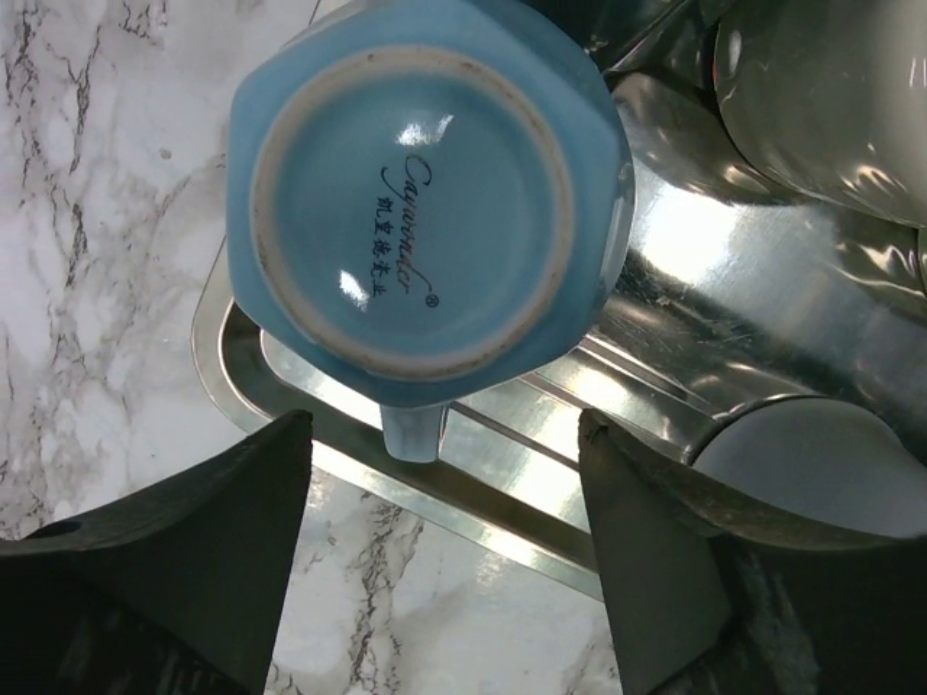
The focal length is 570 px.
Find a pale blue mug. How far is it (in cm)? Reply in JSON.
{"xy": [432, 177], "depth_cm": 8.1}
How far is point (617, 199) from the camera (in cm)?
8.3
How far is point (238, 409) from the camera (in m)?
0.207
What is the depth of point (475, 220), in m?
0.083
